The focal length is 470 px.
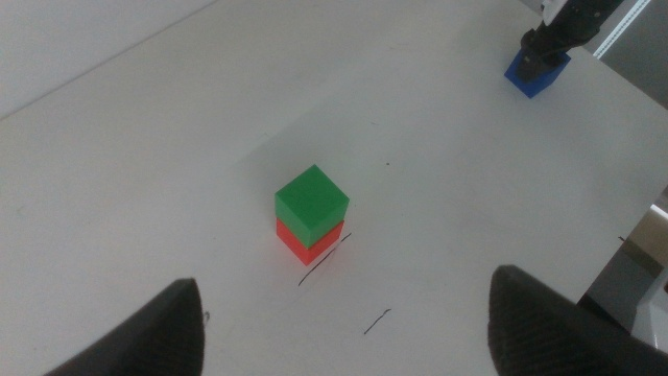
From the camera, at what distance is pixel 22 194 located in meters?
0.534

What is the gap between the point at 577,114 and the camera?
0.653 metres

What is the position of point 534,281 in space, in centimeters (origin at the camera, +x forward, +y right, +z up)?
(10.5, 4.5, -2.1)

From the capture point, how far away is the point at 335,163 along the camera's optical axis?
59.0cm

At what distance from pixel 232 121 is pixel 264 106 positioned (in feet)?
0.160

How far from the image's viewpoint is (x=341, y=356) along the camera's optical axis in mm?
476

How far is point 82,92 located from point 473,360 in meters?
0.566

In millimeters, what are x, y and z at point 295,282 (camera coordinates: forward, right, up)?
(509, -40, -102)

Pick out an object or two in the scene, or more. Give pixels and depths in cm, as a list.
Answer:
- green cube (311, 198): 41.8 cm

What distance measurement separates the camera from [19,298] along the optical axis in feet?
1.557

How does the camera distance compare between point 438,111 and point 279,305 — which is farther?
point 438,111

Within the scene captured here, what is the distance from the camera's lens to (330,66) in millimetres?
672

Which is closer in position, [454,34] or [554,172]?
[554,172]

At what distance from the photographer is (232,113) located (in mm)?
620

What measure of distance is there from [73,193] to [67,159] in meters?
0.050

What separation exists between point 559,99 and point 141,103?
0.568 meters

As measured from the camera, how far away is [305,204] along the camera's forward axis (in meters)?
0.416

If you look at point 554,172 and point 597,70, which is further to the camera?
point 597,70
